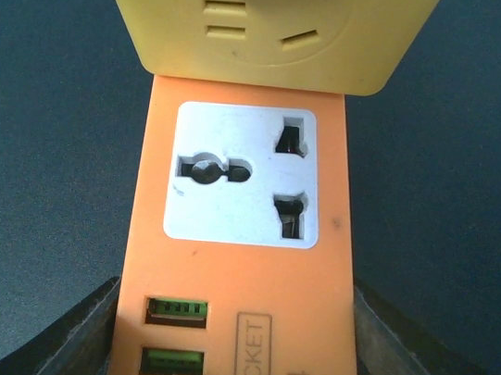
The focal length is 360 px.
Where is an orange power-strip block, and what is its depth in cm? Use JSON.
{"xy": [238, 315], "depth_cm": 7.1}
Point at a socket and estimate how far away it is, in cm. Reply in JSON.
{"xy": [244, 167], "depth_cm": 8.4}
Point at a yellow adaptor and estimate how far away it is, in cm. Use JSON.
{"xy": [331, 28], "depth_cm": 6.4}
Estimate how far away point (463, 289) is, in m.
0.101
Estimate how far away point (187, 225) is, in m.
0.077
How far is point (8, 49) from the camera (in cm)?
14.7
